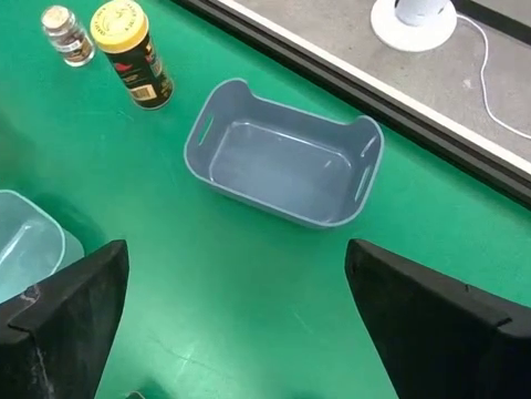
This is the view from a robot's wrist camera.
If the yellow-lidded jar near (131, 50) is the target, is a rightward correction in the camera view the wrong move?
Yes
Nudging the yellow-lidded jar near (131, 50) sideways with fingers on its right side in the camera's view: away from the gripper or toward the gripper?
Away from the gripper
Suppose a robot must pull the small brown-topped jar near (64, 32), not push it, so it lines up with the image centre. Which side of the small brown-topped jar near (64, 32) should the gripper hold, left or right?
Right
